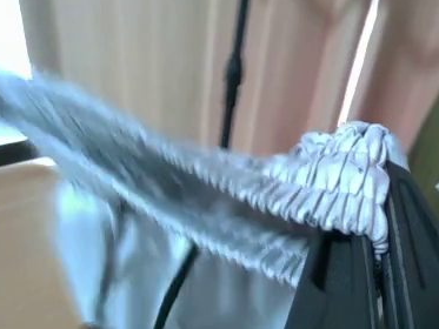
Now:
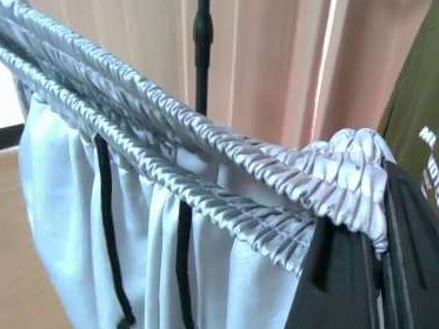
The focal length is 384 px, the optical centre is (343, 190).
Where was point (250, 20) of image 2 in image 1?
[277, 64]
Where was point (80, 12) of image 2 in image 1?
[111, 42]
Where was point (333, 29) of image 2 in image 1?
[357, 78]
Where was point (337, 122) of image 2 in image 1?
hidden
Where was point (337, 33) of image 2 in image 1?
[361, 82]
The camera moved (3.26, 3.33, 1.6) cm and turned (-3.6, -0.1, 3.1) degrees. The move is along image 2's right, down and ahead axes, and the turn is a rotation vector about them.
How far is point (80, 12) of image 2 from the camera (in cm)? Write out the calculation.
In image 1: (111, 42)
Lens distortion: too large to triangulate
Estimated depth ≈ 91.3 cm
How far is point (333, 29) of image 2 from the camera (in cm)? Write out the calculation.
In image 1: (357, 78)
Lens distortion: small
With the camera's turn undone = (357, 78) rotated by (3.6, 0.1, -3.1) degrees = (351, 51)
Parallax in y = 51 − 29 = 22 px
Pixels from centre = 51 − 190 = -139 px
Depth = (focal length × move down − pixels from centre × move ahead) ÷ parallax = (384 × 3.33 − (-139) × 1.6) ÷ 22 = (1278.72 − (-222.4)) ÷ 22 = 1501.12 ÷ 22 = 68.2 cm
